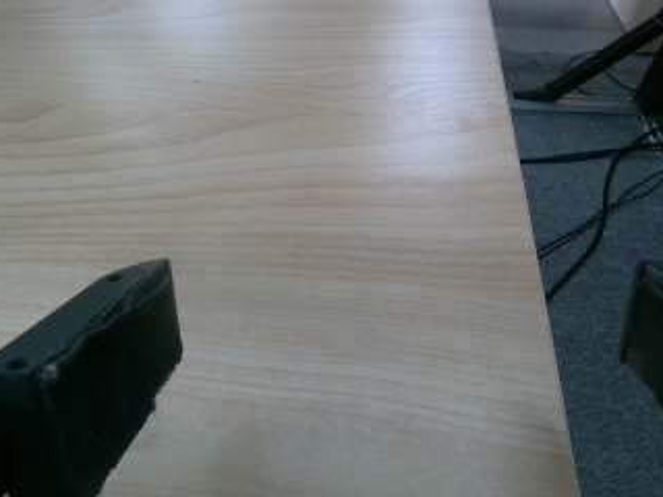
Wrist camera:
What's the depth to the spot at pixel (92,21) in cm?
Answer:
26.0 cm
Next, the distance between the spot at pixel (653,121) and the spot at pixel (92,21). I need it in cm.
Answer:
143.3 cm
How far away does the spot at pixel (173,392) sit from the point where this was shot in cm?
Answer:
12.1 cm
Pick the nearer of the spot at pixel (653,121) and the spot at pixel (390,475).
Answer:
the spot at pixel (390,475)
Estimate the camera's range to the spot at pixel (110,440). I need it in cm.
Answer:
6.9 cm
